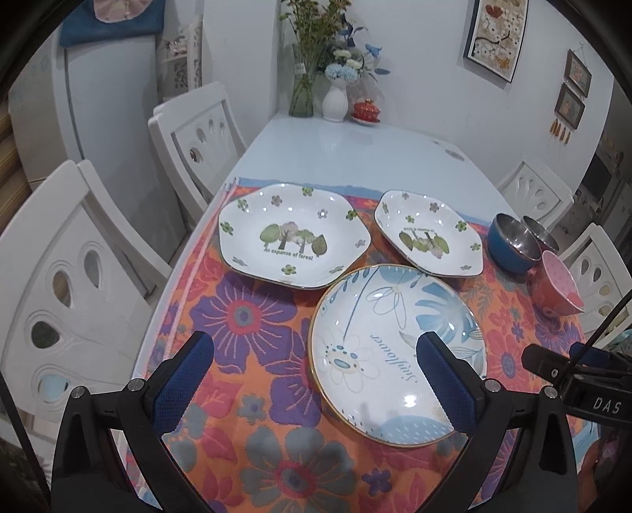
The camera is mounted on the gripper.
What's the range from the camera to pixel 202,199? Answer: 0.444 metres
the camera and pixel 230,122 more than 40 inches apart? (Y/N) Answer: N
